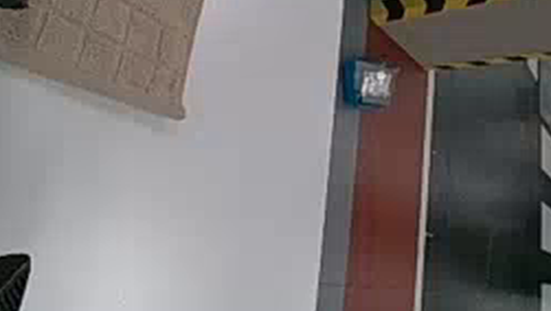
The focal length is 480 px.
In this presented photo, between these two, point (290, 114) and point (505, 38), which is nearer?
point (290, 114)

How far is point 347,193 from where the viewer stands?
88.52 inches

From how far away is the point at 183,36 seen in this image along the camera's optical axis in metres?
0.359

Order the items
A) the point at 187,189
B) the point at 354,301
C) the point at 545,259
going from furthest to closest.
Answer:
the point at 545,259 > the point at 354,301 > the point at 187,189

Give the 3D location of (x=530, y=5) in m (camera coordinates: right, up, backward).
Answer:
(1.131, 0.677, -2.231)

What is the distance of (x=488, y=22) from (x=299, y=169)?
2289 millimetres

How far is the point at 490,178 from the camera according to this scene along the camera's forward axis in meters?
4.196

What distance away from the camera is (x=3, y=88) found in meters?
0.250

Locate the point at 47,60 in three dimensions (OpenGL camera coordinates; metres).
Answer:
(-0.137, 0.057, -0.270)

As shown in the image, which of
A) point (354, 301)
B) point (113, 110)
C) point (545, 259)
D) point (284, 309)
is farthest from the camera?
point (545, 259)

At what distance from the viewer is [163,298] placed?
344mm

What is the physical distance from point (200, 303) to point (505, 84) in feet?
16.138

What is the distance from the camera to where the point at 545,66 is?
19.698ft

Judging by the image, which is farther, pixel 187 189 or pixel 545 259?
pixel 545 259

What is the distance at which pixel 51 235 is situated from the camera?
0.901ft

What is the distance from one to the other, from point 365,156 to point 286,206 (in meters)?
1.973

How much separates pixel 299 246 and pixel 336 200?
1.699m

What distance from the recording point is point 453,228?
11.201 ft

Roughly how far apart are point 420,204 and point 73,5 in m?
2.865

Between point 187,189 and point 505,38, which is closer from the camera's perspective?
point 187,189

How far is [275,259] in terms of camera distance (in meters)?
0.451

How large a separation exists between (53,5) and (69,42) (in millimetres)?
24

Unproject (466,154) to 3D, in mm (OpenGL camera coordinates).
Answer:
(1396, 14, -3708)
